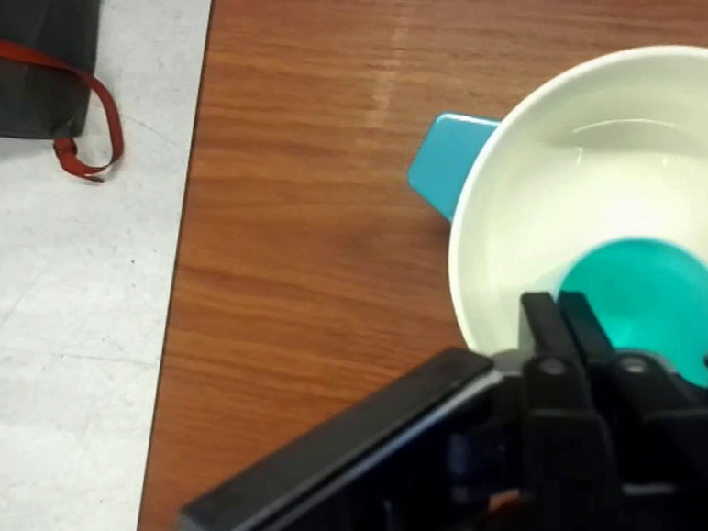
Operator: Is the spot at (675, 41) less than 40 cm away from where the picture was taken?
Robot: Yes
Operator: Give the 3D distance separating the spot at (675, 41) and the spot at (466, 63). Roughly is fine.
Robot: About 8 cm.
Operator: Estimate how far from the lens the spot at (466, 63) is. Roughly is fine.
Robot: Approximately 26 cm.
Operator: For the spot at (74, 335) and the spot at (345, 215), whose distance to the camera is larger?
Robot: My answer is the spot at (74, 335).
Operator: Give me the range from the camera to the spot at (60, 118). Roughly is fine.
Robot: Around 110 cm.
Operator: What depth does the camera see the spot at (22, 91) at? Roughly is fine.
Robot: 106 cm.
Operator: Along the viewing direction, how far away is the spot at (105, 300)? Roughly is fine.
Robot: I'd say 112 cm.
